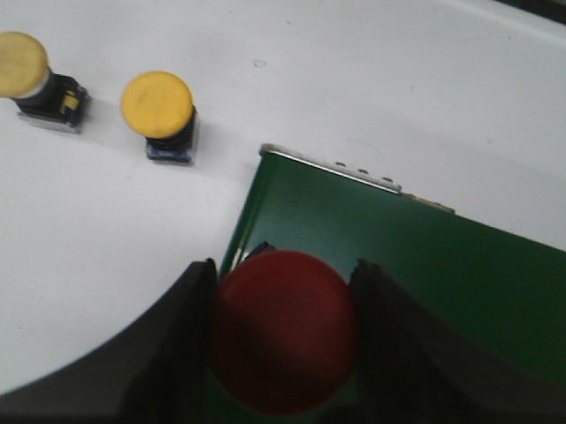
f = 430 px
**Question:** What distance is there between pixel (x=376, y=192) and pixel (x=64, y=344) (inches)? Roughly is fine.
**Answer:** 9 inches

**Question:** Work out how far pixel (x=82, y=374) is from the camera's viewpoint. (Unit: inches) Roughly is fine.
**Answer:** 3 inches

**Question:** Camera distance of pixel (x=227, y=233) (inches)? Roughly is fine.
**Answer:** 12 inches

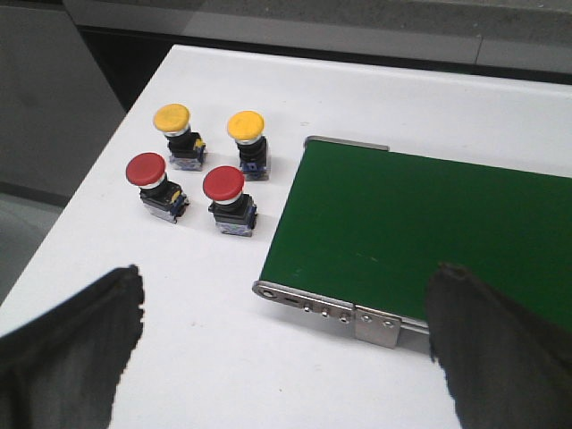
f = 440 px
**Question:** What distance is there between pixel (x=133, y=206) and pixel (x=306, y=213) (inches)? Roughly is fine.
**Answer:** 9 inches

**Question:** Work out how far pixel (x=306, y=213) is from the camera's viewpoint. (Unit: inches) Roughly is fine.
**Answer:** 15 inches

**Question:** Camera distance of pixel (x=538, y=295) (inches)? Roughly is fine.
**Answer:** 12 inches

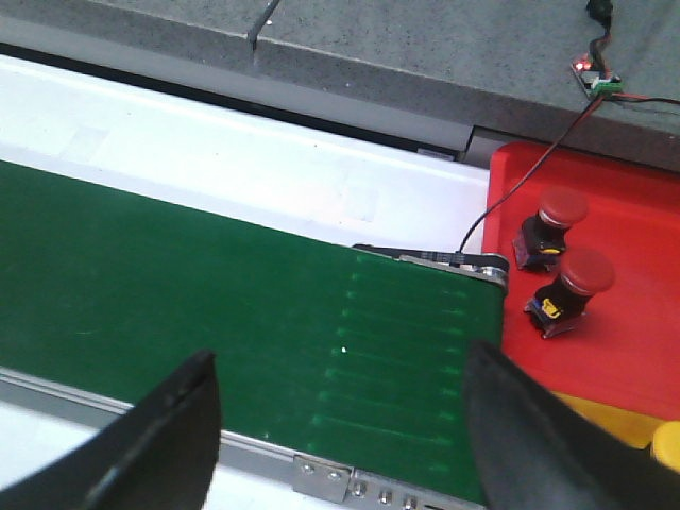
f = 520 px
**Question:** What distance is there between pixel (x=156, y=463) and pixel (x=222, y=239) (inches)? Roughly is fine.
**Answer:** 12 inches

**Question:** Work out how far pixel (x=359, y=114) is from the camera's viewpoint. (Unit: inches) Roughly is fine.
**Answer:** 21 inches

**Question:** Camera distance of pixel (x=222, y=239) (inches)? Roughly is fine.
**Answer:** 15 inches

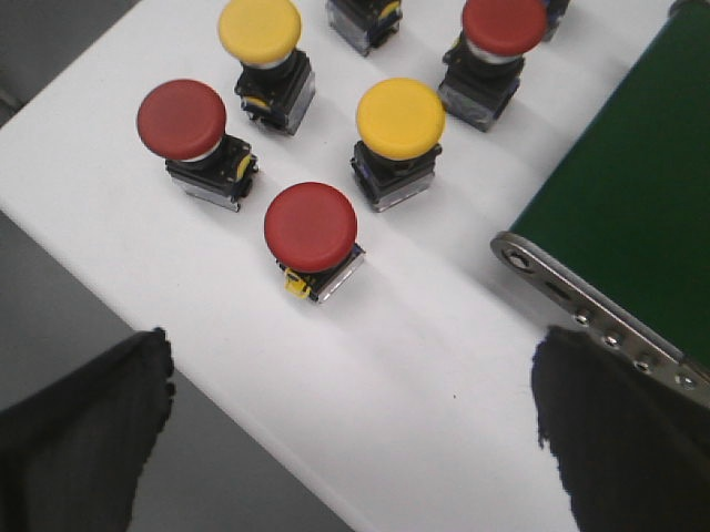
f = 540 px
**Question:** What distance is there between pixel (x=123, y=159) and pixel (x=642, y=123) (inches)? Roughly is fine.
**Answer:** 10 inches

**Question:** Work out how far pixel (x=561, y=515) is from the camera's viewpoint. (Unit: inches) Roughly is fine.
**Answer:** 10 inches

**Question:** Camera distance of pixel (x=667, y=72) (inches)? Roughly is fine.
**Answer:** 10 inches

